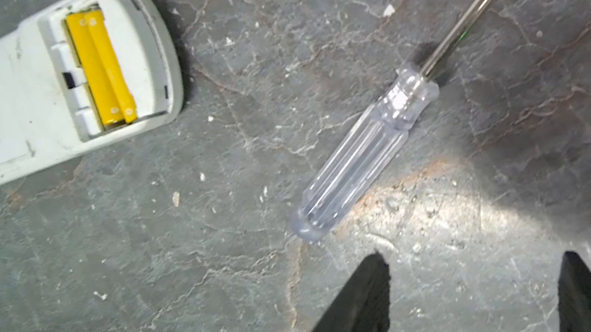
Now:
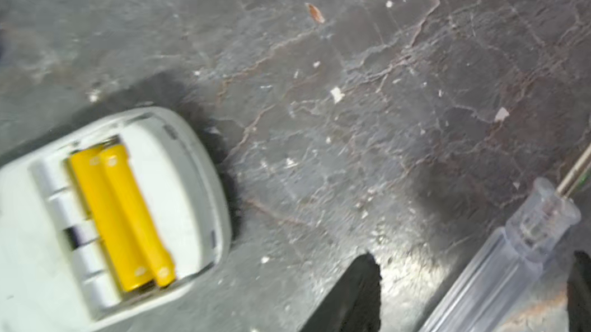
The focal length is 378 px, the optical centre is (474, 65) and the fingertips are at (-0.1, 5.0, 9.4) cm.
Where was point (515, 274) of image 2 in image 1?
[384, 139]
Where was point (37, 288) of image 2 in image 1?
[45, 114]
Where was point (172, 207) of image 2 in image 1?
[134, 61]
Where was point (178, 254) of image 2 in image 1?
[138, 98]
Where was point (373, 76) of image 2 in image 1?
out of view
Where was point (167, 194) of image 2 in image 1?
[131, 51]
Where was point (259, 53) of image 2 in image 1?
out of view
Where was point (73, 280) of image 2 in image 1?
[68, 110]
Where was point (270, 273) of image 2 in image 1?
[214, 129]
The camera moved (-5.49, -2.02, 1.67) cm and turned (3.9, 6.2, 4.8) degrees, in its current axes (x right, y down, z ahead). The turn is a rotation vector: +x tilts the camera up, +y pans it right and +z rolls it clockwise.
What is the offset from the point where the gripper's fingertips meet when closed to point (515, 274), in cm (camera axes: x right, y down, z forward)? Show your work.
Match in image 1: (384, 139)
Lens distortion: small
Without the rotation = (384, 139) rotated by (-3.9, -6.2, -4.8) degrees = (346, 178)
Shift in x = 346 − 515 = -169 px
Pixels from centre = 346 − 474 = -128 px
Depth = (focal length × move right − pixels from centre × move ahead) / shift = (378 × (-5.49) − (-128) × 1.67) / (-169) = (-2075.22 − (-213.76)) / (-169) = -1861.46 / (-169) = 11.0 cm
Right of the camera ≈ 1.2 cm
Down from the camera ≈ 5.7 cm
Offset = (right, down, depth) − fingertips = (1.2, 5.7, 11.0) − (-0.1, 5.0, 9.4) = (1.3, 0.7, 1.6) cm
If I closed now, would that point be between the fingertips? maybe
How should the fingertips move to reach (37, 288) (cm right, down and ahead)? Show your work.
Match in image 1: (45, 114)
Lens distortion: small
Without the rotation = (45, 114) rotated by (-3.9, -6.2, -4.8) degrees = (-63, 194)
Shift in x = -63 − 37 = -100 px
Pixels from centre = -63 − 474 = -537 px
Depth = (focal length × move right − pixels from centre × move ahead) / shift = (378 × (-5.49) − (-537) × 1.67) / (-100) = (-2075.22 − (-896.79)) / (-100) = -1178.43 / (-100) = 11.8 cm
Right of the camera ≈ -13.7 cm
Down from the camera ≈ 6.6 cm
Offset = (right, down, depth) − fingertips = (-13.7, 6.6, 11.8) − (-0.1, 5.0, 9.4) = (-13.6, 1.6, 2.4) cm
If I closed now, would that point be between the fingertips? no
